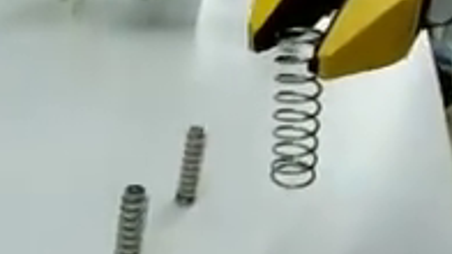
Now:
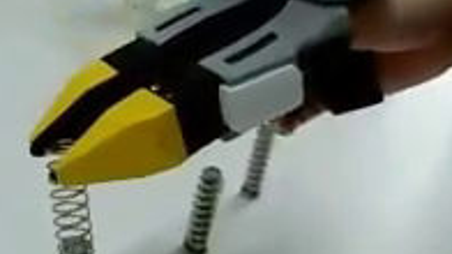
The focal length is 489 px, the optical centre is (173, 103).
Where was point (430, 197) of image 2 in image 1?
[380, 185]
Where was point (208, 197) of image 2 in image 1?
[134, 217]
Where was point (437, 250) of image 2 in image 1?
[390, 245]
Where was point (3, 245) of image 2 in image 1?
out of view
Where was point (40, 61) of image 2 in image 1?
out of view
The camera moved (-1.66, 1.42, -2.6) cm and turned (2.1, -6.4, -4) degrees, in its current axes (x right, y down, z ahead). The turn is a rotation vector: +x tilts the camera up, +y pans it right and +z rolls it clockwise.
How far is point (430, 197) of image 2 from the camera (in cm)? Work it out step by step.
Same point in image 1: (380, 185)
Lens distortion: too large to triangulate
Depth ≈ 40.5 cm
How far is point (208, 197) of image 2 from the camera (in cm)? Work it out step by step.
Same point in image 1: (134, 217)
Lens distortion: small
Without the rotation = (134, 217) rotated by (-2.1, 6.4, 4) degrees = (180, 235)
Disparity in y = 235 − 197 = 38 px
Pixels from centre = 235 − 103 = 132 px
Depth = (focal length × move down − pixels from centre × move ahead) ÷ disparity = (489 × 1.42 − 132 × (-2.6)) ÷ 38 = (694.38 − (-343.2)) ÷ 38 = 1037.58 ÷ 38 = 27.3 cm
